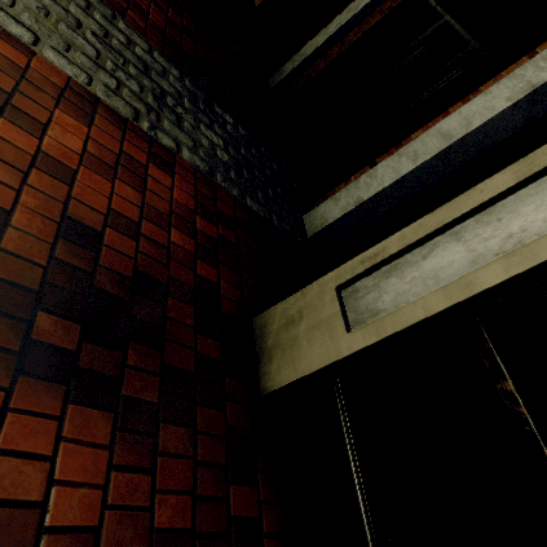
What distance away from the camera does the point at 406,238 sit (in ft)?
6.97

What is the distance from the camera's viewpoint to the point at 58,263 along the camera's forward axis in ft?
5.85

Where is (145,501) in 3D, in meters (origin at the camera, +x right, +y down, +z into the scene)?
(-0.47, 0.83, 1.59)

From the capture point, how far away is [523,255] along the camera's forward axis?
5.59 ft

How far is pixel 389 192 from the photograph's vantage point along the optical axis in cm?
370

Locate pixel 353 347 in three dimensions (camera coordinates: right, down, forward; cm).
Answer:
(40, 36, 208)

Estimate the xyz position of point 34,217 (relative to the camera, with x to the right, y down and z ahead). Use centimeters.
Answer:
(-103, -25, 179)

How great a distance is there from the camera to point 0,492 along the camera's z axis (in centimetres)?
127

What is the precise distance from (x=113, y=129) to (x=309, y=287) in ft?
5.07

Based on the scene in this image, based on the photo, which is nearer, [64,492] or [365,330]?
[64,492]

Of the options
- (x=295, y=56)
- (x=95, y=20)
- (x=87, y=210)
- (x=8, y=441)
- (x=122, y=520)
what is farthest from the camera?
(x=295, y=56)

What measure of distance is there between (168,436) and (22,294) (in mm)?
819

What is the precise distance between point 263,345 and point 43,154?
1.55 m

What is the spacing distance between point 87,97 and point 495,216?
240cm

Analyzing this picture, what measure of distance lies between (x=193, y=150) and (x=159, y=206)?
0.82 meters

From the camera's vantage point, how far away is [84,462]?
4.89 feet

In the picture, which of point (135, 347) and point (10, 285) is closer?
point (10, 285)

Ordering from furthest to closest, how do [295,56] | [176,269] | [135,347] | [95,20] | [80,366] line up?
[295,56]
[95,20]
[176,269]
[135,347]
[80,366]

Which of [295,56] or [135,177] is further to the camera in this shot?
[295,56]

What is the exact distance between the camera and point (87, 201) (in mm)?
2068

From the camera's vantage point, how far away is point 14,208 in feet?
5.73

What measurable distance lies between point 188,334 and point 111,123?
4.67 ft

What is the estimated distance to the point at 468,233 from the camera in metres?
1.98
